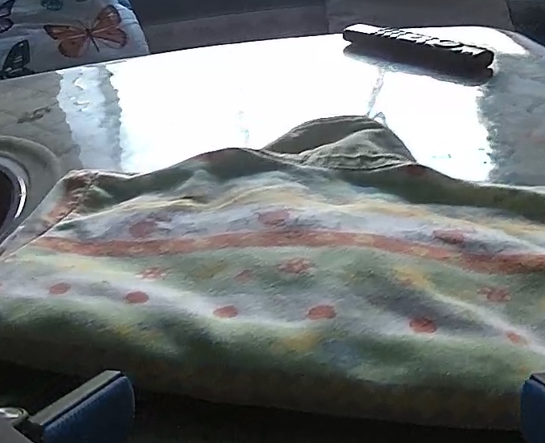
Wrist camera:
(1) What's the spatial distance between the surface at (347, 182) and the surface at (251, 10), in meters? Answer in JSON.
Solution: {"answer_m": 1.692}
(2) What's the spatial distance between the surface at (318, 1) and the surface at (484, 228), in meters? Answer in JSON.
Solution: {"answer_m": 1.758}
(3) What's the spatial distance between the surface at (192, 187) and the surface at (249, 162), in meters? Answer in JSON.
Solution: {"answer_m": 0.035}
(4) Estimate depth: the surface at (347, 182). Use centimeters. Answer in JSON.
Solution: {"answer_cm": 31.0}
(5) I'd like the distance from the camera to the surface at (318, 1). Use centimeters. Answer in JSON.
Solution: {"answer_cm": 186.4}
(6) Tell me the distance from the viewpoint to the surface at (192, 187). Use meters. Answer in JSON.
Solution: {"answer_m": 0.311}
